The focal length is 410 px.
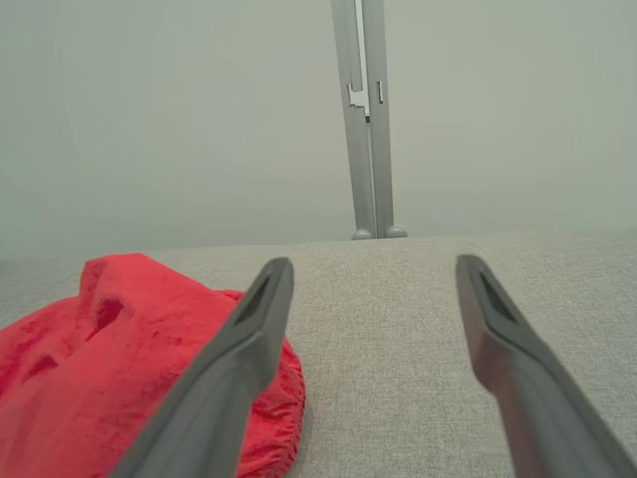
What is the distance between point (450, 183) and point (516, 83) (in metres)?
0.192

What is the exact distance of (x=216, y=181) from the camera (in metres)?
0.776

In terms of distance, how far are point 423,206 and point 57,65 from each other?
0.672 m

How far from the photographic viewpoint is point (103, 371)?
7.87 inches

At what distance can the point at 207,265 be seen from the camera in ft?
1.502

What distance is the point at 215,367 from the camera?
0.252 ft

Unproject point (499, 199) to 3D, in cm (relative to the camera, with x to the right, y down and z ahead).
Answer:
(32.8, -7.2, 71.8)

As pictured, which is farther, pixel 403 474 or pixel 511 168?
pixel 511 168

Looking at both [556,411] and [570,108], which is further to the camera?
[570,108]

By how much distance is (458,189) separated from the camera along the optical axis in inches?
28.41

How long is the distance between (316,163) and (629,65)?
529 millimetres

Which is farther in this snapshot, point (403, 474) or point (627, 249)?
point (627, 249)

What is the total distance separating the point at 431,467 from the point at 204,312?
14.5 cm

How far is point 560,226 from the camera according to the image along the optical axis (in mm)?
719

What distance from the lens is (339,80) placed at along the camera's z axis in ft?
2.188

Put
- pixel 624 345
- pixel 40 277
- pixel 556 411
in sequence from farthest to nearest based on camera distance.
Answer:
pixel 40 277
pixel 624 345
pixel 556 411

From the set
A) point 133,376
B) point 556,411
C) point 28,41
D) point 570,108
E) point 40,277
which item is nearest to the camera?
point 556,411

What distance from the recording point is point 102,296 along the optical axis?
0.741ft

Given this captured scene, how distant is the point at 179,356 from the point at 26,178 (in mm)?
809

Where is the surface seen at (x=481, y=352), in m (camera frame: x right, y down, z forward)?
(0.034, 0.024, 0.083)

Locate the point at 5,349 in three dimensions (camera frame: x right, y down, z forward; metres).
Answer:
(-0.198, 0.070, 0.277)

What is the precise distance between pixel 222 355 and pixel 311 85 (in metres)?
0.656

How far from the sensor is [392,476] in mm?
211
